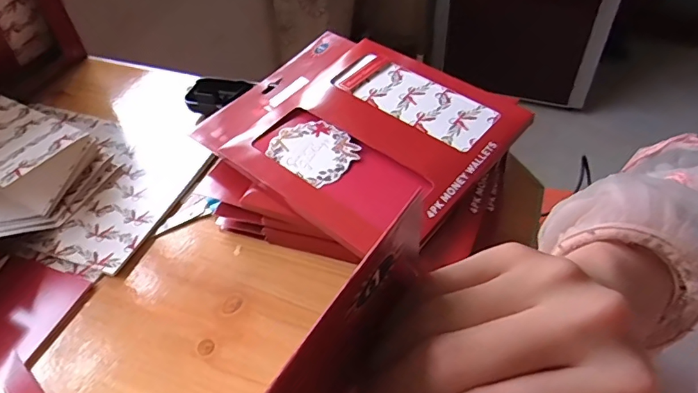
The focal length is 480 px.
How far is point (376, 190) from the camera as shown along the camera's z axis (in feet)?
1.206

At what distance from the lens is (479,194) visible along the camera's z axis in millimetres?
380

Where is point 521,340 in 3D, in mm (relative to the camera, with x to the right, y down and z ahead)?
(44, 37, 124)

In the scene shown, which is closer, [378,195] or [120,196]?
[378,195]

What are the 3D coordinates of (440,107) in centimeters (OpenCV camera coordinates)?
(7.9, -7.7, 41.7)

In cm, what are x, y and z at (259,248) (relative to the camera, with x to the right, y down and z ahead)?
(-7.9, 4.5, 42.6)

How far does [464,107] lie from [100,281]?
0.341 meters

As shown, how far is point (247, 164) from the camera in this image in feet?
1.276

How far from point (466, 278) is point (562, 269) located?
27 millimetres

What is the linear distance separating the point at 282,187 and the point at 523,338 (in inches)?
10.76

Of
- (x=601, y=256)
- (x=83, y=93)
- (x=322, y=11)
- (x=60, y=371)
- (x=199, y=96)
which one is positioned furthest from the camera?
(x=322, y=11)

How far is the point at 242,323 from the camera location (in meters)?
0.377

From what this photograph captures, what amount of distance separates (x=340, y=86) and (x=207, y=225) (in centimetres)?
17.6

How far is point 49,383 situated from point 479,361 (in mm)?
354

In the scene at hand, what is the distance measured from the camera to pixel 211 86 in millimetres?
567

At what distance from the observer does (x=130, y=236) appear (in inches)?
17.07

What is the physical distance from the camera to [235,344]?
0.365 m

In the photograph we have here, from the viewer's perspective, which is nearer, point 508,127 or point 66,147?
point 508,127

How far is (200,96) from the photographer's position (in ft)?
1.757

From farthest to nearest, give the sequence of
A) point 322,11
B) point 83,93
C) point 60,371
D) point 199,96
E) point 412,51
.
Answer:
point 412,51
point 322,11
point 83,93
point 199,96
point 60,371

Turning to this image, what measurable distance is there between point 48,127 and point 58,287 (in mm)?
155

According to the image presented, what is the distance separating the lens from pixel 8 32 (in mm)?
581

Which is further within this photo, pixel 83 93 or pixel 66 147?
pixel 83 93
